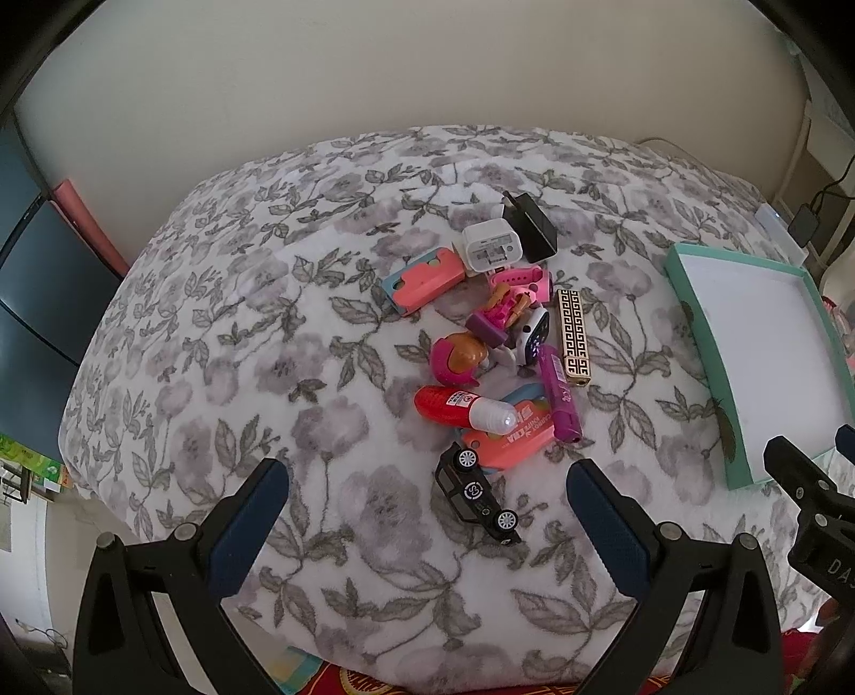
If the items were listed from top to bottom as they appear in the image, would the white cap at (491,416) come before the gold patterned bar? no
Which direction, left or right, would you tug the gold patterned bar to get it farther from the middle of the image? right
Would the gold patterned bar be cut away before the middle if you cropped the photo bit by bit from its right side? yes
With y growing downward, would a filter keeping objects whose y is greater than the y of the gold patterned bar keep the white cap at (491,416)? yes
